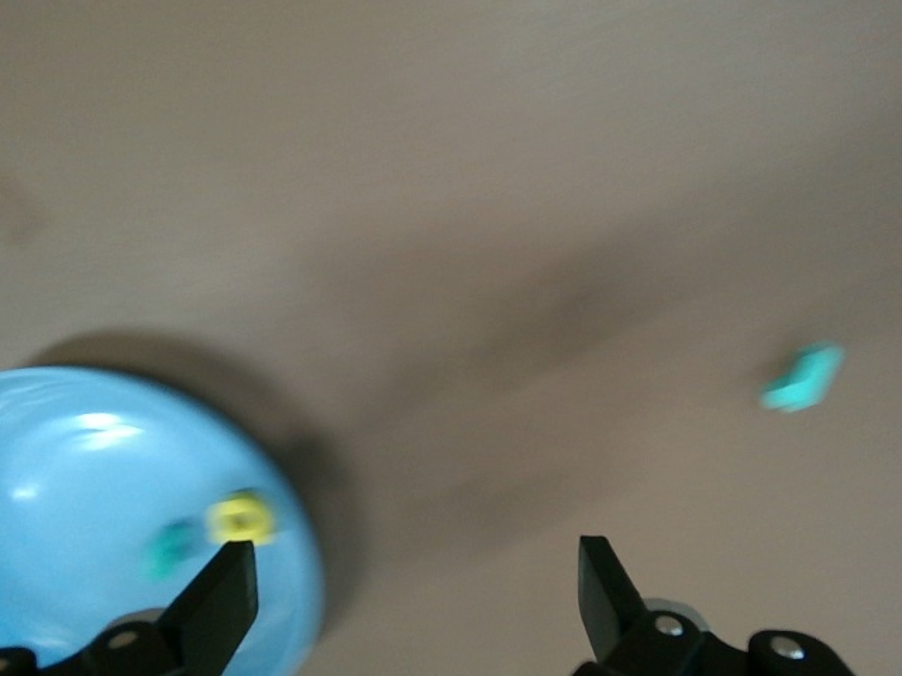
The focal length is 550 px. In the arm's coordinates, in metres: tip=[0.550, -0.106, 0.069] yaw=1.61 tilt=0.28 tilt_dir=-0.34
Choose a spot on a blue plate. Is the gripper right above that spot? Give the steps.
Blue plate: at (100, 479)
Spot straight below the gripper: (450, 426)
Gap right in the image ≈ -0.167 m
Gap up in the image ≈ -0.031 m
Image right, in the arm's axes = (cos(yaw), sin(yaw)) = (cos(1.61), sin(1.61)) = (-0.039, 0.999)
Image up, in the arm's axes = (-sin(yaw), cos(yaw)) = (-0.999, -0.039)
Move = gap right × image right + gap up × image up = -0.167 × (-0.039, 0.999) + (-0.031) × (-0.999, -0.039) = (0.037, -0.166) m
New position = tip + move = (0.550, -0.106) + (0.037, -0.166) = (0.587, -0.272) m
Distance to move = √(0.037² + (-0.166)²) = 0.170 m
Lined up (within 0.02 m)? 0.170 ≥ 0.02, so no
